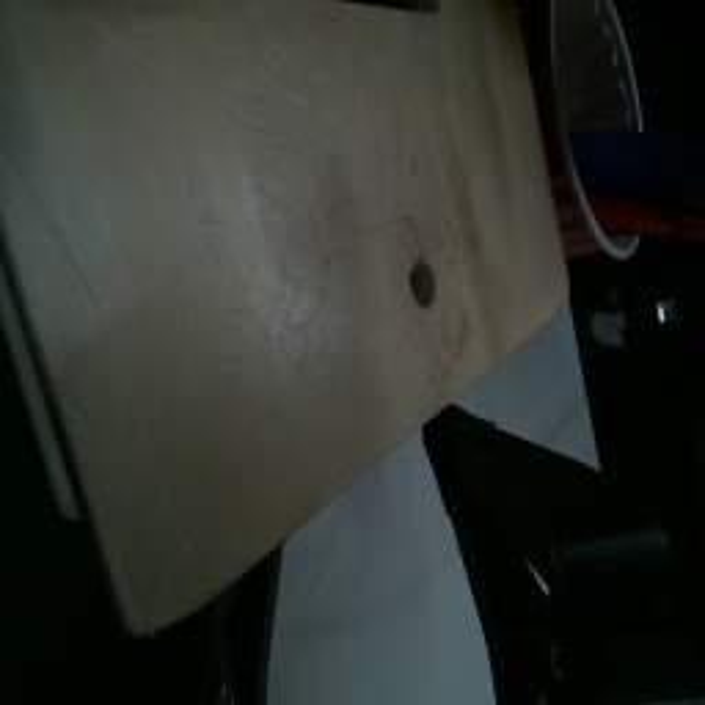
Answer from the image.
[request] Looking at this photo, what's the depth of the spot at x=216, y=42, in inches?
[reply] It's about 3.0 in away.
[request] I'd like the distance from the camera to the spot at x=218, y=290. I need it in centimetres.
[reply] The camera is 7.3 cm from the spot at x=218, y=290.
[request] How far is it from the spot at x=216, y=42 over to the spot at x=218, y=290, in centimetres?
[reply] I get 3.4 cm.
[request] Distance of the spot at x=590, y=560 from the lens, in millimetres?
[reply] Depth: 71 mm.
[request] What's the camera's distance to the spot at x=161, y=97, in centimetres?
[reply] That's 6.9 cm.
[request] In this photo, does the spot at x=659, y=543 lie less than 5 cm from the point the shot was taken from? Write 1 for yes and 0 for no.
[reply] 0
